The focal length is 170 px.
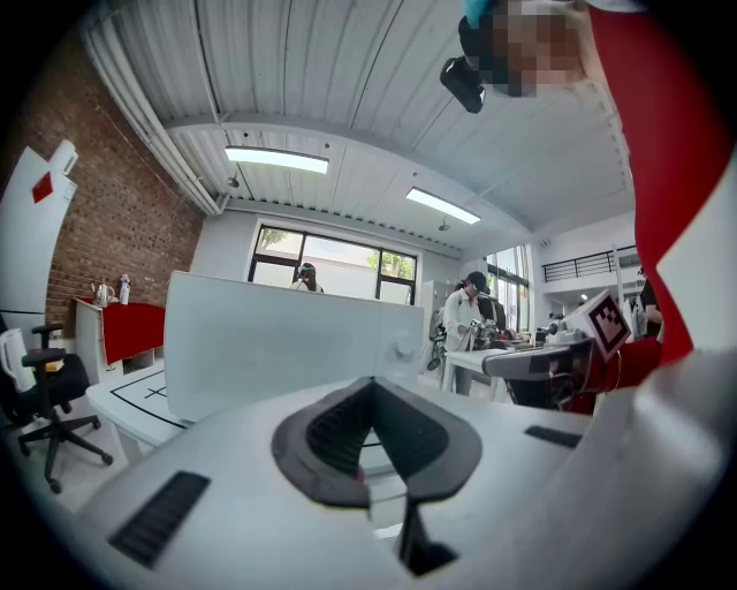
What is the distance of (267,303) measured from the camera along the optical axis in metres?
0.241

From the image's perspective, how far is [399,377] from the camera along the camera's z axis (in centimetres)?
29.7

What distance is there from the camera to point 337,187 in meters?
2.381

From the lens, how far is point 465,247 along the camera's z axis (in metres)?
3.930

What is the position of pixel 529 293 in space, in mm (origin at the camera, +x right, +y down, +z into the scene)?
(6399, -34, 5513)

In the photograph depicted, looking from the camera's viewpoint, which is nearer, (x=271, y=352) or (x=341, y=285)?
(x=271, y=352)

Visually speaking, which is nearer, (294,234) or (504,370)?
(504,370)

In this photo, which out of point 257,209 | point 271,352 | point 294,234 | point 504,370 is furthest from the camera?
point 294,234

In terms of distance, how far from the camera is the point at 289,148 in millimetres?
1628

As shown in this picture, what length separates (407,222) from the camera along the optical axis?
325.4 cm

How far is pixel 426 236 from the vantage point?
12.157 ft

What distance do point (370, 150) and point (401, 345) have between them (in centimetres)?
197.9

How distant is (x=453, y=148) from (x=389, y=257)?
2523 mm

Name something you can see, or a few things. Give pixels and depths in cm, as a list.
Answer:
- microwave (289,346): 24.8 cm

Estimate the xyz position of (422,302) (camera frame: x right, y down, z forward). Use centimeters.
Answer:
(114.0, 18.2, 365.8)

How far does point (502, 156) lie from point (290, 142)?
2.469 meters

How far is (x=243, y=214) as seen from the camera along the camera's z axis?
264.6 cm

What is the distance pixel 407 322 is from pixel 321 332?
0.152 metres
